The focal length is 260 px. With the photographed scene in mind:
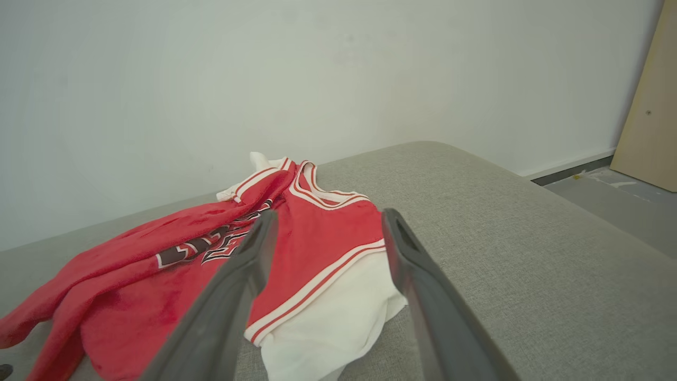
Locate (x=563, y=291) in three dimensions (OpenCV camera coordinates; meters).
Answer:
(0.176, 0.063, 0.198)

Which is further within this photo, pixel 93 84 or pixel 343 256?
pixel 93 84

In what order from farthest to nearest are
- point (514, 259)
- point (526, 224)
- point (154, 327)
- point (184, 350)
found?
1. point (526, 224)
2. point (514, 259)
3. point (154, 327)
4. point (184, 350)

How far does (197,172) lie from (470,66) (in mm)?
700

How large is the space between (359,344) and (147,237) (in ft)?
0.783

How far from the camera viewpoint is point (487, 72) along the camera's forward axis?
0.634 m

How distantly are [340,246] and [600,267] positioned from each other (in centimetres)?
22.4

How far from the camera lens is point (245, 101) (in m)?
0.554

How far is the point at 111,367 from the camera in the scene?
0.180 m

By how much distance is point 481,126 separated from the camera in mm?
699

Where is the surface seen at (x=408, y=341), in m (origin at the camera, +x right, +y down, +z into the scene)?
(0.049, 0.095, 0.186)

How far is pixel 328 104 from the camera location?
592 millimetres

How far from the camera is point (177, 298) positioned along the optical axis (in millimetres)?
227

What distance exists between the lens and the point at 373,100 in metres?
0.610

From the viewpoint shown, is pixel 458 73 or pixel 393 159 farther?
pixel 458 73

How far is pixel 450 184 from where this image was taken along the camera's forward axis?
34.5cm

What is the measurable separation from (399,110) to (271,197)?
44.0cm

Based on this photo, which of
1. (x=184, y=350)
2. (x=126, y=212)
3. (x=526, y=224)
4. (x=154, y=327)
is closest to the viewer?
(x=184, y=350)

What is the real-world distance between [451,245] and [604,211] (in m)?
0.757

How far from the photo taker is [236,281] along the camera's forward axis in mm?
75

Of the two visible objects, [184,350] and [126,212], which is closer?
[184,350]

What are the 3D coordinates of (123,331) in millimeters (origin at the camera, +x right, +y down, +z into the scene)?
(-171, 95, 197)

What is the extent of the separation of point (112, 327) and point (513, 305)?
0.315 metres
